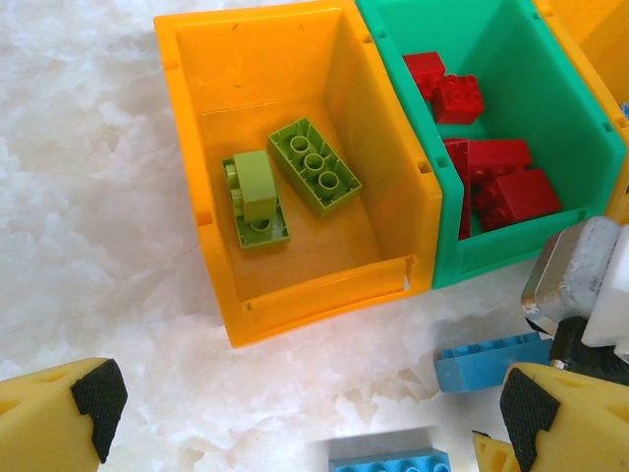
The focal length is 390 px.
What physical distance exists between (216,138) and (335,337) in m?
0.160

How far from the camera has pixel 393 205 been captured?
8.96 inches

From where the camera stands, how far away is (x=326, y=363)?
0.236 meters

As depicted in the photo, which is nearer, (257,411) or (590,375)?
(590,375)

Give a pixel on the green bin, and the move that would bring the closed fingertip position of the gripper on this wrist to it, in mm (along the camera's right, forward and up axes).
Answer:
(575, 98), offset (162, 138, 119)

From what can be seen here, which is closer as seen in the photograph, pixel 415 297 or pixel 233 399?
pixel 233 399

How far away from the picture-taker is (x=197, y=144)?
18.9cm

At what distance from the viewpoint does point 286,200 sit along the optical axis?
0.873 ft

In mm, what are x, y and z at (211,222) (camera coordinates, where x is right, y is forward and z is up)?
(-44, 176, 8)

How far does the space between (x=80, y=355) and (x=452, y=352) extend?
0.217m

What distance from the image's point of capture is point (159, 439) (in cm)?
21.1

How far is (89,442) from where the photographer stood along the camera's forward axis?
0.082 m

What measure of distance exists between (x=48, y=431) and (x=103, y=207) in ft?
0.683

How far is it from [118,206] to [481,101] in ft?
0.887

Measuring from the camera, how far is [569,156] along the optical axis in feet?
0.796

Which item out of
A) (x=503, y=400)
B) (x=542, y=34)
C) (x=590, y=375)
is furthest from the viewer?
(x=542, y=34)

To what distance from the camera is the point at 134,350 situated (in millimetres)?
224

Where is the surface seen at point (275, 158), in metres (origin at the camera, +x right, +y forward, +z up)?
(-0.022, 0.265, 0.055)
